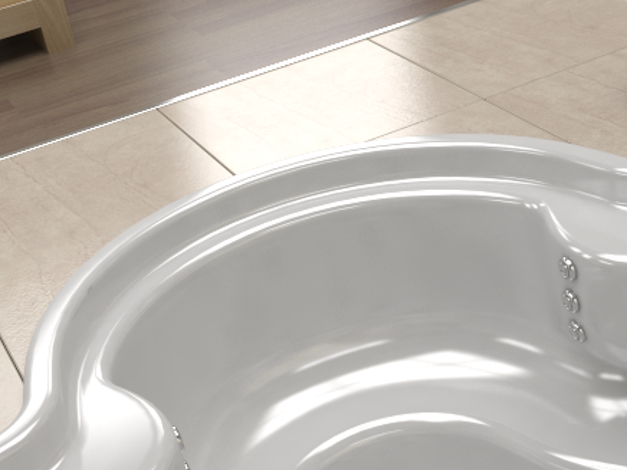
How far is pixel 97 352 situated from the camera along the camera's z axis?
1956 mm

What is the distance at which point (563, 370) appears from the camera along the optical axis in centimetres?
222

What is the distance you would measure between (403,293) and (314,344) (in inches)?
7.5

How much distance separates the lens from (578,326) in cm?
206

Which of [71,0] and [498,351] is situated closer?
[498,351]

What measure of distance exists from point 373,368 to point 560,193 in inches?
19.3

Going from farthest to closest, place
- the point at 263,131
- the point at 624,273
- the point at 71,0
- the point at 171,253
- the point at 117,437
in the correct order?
the point at 71,0 → the point at 263,131 → the point at 171,253 → the point at 624,273 → the point at 117,437

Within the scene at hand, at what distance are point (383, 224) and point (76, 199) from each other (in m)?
0.56

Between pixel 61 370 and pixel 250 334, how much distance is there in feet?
1.70

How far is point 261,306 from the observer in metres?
2.28

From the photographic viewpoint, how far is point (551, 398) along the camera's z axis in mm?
2201

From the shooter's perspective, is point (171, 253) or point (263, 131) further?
point (263, 131)

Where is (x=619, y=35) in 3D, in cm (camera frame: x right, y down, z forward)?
(62, -41, 259)

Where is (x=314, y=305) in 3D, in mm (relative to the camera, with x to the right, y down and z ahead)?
(2, 129, 2330)

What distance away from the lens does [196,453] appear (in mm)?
2182

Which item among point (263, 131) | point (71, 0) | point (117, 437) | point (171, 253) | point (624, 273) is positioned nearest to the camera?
point (117, 437)

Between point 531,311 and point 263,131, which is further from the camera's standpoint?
point 263,131

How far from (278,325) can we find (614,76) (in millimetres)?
792

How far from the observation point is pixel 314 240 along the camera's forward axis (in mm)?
2275

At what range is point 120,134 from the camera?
2594mm

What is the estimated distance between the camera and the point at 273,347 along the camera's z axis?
7.62ft

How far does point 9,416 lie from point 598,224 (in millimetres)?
951

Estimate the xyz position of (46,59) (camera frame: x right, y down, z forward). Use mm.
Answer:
(-639, -420, 3096)
